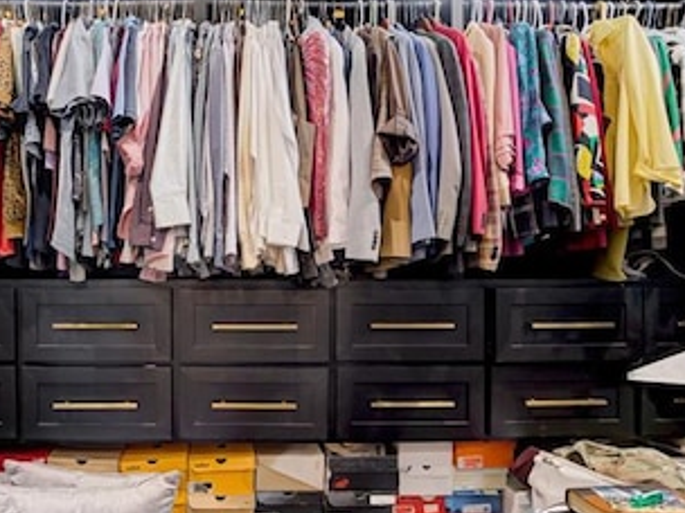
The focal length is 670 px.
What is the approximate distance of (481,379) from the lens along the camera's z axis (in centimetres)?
229

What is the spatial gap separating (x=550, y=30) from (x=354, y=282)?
1023mm

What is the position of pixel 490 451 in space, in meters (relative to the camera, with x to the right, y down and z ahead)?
(0.47, 0.64, 2.38)

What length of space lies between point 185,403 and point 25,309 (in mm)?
590

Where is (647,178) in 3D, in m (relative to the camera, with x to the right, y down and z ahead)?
(0.85, -0.23, 2.16)

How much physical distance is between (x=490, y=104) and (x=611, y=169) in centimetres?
41

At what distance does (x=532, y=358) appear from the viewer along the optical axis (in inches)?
91.1

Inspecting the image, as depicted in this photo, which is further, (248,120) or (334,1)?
(334,1)

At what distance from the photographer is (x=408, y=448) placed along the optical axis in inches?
89.9

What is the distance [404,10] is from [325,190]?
2.73 ft

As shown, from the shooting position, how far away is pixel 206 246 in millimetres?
1926

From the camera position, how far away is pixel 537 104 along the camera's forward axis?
7.01ft

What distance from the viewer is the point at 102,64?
1.87 m

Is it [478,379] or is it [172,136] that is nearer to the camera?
[172,136]

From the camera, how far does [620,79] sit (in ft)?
7.32

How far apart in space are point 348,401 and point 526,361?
1.91ft

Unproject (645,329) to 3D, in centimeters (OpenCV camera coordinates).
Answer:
(95, 23, 242)

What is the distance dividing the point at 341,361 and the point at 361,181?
583 mm

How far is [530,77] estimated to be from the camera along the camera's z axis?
217 centimetres

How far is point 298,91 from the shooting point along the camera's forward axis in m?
2.01
